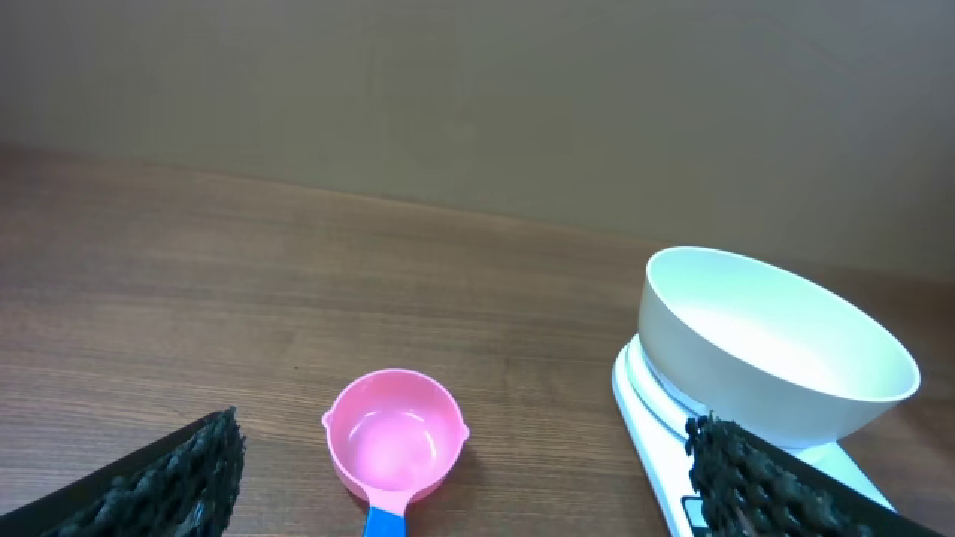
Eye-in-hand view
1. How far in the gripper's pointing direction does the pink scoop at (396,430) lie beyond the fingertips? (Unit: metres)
0.147m.
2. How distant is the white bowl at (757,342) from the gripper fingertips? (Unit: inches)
14.5in.
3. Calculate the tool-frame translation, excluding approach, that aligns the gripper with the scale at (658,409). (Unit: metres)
Right 0.120m and down 0.151m.
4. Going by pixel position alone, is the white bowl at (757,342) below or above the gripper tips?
Above.
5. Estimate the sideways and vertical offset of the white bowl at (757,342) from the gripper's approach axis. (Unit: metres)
Right 0.224m and down 0.150m.
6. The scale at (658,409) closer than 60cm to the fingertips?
Yep.
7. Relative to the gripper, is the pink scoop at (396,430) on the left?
Yep.
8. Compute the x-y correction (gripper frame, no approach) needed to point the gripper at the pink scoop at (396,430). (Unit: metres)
Left 0.049m and down 0.141m.
